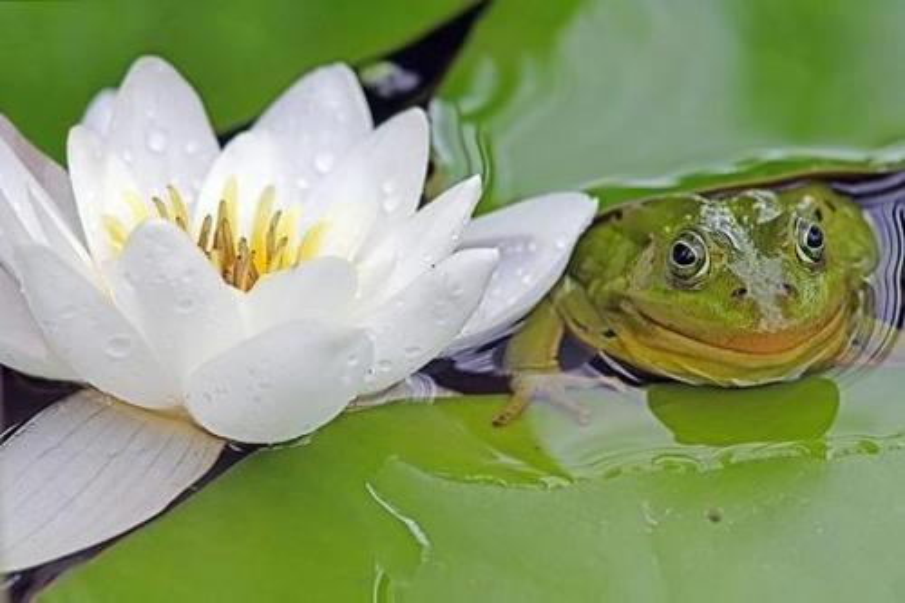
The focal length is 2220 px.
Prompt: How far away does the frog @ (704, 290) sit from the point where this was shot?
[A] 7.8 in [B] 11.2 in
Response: B

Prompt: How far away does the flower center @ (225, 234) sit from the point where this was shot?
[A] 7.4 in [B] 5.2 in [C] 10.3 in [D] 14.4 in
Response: C

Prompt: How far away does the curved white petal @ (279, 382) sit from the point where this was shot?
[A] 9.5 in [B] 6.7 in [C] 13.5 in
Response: A

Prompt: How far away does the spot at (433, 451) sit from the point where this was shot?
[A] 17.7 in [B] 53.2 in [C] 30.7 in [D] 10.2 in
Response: D

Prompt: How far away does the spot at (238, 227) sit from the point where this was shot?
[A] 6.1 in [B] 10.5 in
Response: B

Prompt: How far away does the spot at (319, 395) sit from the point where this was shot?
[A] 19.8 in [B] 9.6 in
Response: B

